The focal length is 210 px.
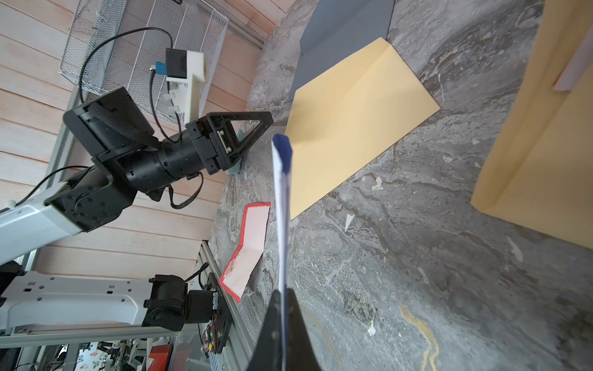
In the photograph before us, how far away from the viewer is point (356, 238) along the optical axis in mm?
218

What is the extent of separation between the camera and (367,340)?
0.599ft

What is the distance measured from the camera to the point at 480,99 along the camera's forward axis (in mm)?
156

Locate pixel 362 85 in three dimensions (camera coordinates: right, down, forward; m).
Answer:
(0.100, -0.117, 0.266)

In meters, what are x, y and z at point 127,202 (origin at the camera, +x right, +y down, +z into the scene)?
(-0.205, 0.024, 0.270)

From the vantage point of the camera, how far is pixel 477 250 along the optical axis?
13.7cm

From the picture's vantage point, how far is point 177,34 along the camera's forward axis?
62.0cm

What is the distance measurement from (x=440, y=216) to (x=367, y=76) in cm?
18.2

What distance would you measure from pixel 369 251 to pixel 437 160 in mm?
96

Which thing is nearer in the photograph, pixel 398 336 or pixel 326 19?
pixel 398 336

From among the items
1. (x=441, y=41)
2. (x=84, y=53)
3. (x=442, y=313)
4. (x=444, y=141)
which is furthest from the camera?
(x=84, y=53)

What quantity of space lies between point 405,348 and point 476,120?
16.9cm

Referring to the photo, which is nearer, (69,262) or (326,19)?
(326,19)

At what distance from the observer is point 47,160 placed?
0.53 metres

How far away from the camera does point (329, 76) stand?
0.27 metres

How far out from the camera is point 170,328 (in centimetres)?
40.2

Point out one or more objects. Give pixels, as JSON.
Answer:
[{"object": "paper", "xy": [282, 205]}]

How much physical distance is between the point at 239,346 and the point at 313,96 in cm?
40.9
